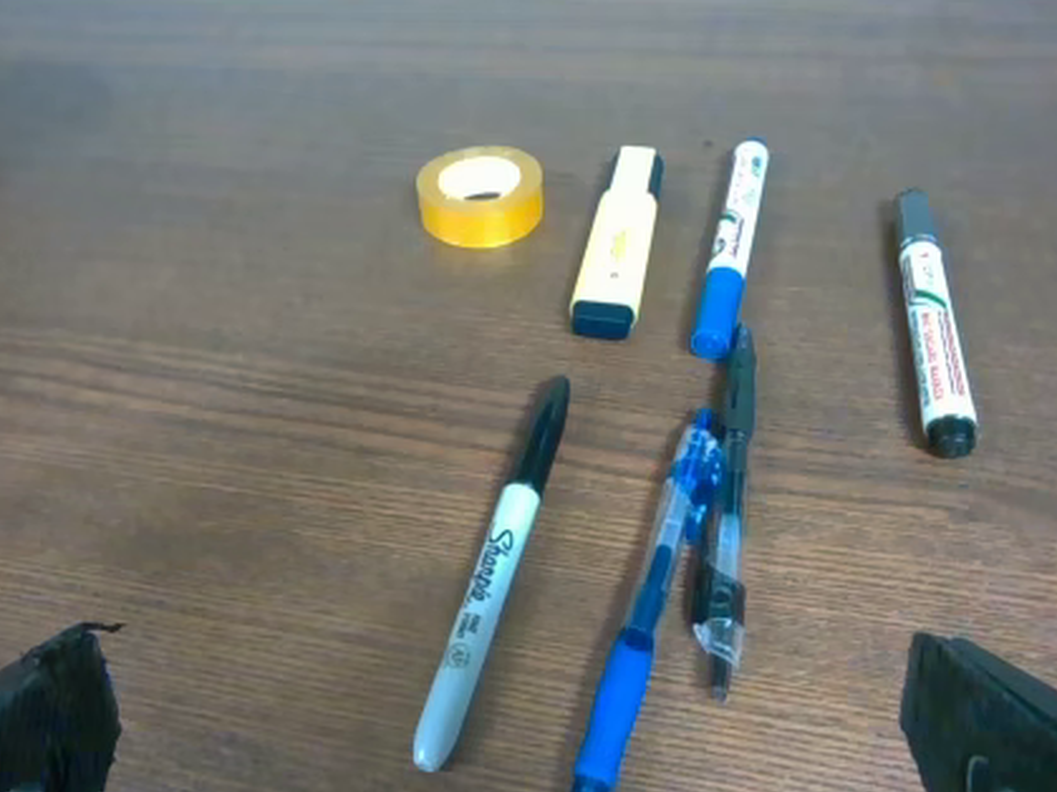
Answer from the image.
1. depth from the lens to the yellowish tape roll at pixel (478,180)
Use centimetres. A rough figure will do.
38 centimetres
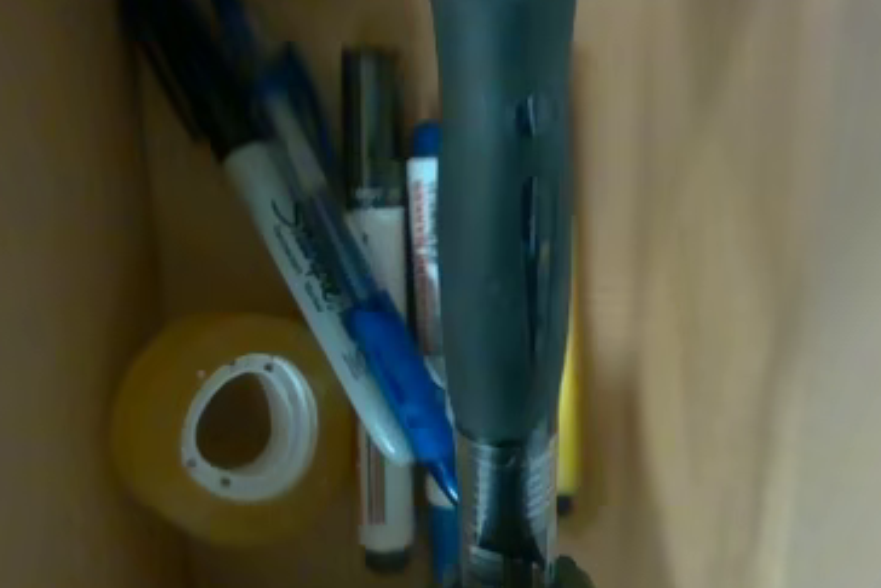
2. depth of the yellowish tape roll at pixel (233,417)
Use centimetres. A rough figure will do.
20 centimetres
